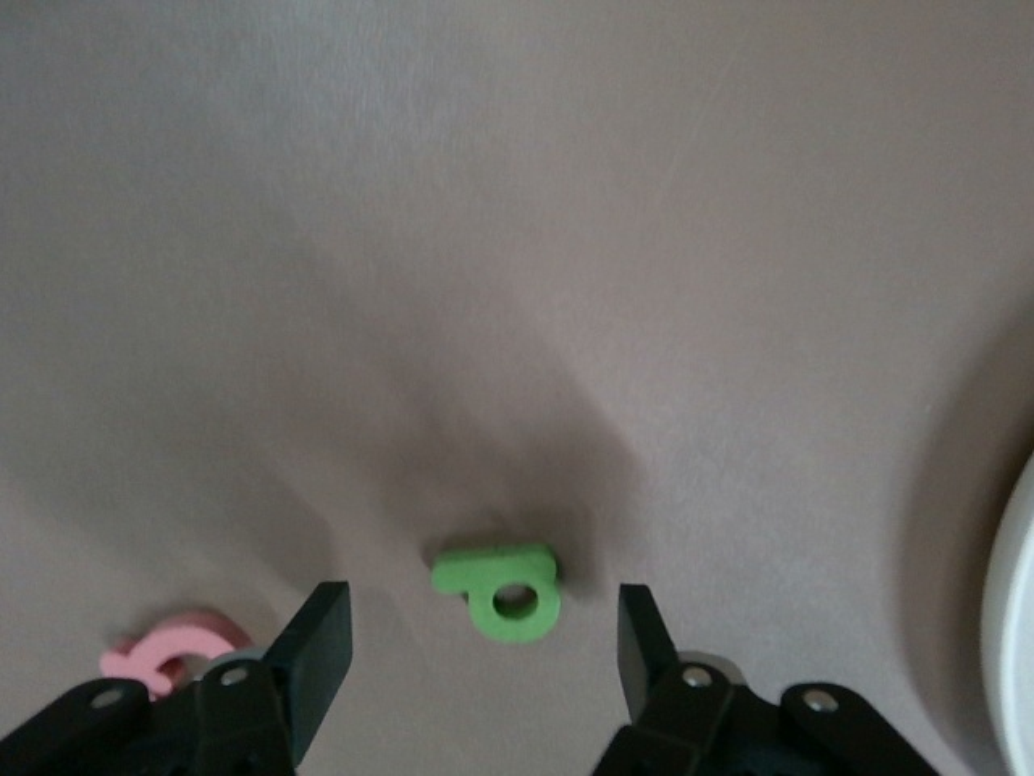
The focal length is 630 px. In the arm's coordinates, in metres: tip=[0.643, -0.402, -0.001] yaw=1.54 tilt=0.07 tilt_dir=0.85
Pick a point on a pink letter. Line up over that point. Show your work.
Pink letter: pixel (170, 645)
Spot straight below the gripper: (482, 631)
Offset right in the picture ≈ -0.080 m
Offset up in the picture ≈ 0.000 m
Picture right, in the arm's axes = (cos(yaw), sin(yaw)) = (cos(1.54), sin(1.54)) = (0.031, 1.000)
Picture up, in the arm's axes = (-sin(yaw), cos(yaw)) = (-1.000, 0.031)
Move = offset right × picture right + offset up × picture up = -0.080 × (0.031, 1.000) + 0.000 × (-1.000, 0.031) = (-0.002, -0.080) m
Target = tip + move = (0.643, -0.402) + (-0.002, -0.080) = (0.641, -0.482) m
Distance to move = √((-0.002)² + (-0.080)²) = 0.080 m
Lined up to begin with (within 0.02 m)? 0.080 ≥ 0.02, so no
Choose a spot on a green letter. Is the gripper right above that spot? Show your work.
Green letter: pixel (503, 587)
Spot straight below the gripper: (482, 631)
Offset right in the picture ≈ 0.006 m
Offset up in the picture ≈ 0.010 m
Picture right, in the arm's axes = (cos(yaw), sin(yaw)) = (cos(1.54), sin(1.54)) = (0.031, 1.000)
Picture up, in the arm's axes = (-sin(yaw), cos(yaw)) = (-1.000, 0.031)
Move = offset right × picture right + offset up × picture up = 0.006 × (0.031, 1.000) + 0.010 × (-1.000, 0.031) = (-0.010, 0.006) m
Target = tip + move = (0.643, -0.402) + (-0.010, 0.006) = (0.633, -0.396) m
Distance to move = √((-0.010)² + 0.006²) = 0.012 m
Lined up (within 0.02 m)? 0.012 < 0.02, so yes
